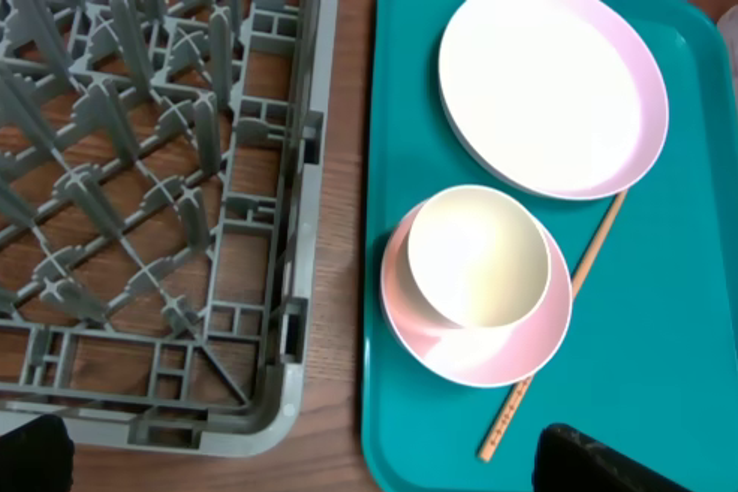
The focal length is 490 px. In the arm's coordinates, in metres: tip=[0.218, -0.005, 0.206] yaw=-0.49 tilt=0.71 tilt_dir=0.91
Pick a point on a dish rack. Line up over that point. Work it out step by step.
Dish rack: pixel (92, 343)
Where the gripper would land: (258, 412)
Gap right in the image ~ -0.096 m
Gap up in the image ~ 0.036 m
Image right, in the arm's axes = (cos(yaw), sin(yaw)) = (cos(-0.49), sin(-0.49)) = (0.882, -0.471)
Image up, in the arm's axes = (-sin(yaw), cos(yaw)) = (0.471, 0.882)
Move = gap right * image right + gap up * image up = -0.096 * (0.882, -0.471) + 0.036 * (0.471, 0.882) = (-0.068, 0.077) m
Goal = tip + move = (0.218, -0.005) + (-0.068, 0.077) = (0.150, 0.072) m
Distance to move = sqrt((-0.068)**2 + 0.077**2) = 0.103 m
Lined up before moving (within 0.02 m)? 0.103 >= 0.02, so no
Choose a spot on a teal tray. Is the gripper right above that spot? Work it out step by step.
Teal tray: pixel (657, 380)
Where the gripper would land: (258, 412)
Gap right in the image ~ 0.286 m
Gap up in the image ~ 0.019 m
Image right, in the arm's axes = (cos(yaw), sin(yaw)) = (cos(-0.49), sin(-0.49)) = (0.882, -0.471)
Image up, in the arm's axes = (-sin(yaw), cos(yaw)) = (0.471, 0.882)
Move = gap right * image right + gap up * image up = 0.286 * (0.882, -0.471) + 0.019 * (0.471, 0.882) = (0.261, -0.118) m
Goal = tip + move = (0.218, -0.005) + (0.261, -0.118) = (0.479, -0.123) m
Distance to move = sqrt(0.261**2 + (-0.118)**2) = 0.286 m
Lined up (within 0.02 m)? 0.286 >= 0.02, so no
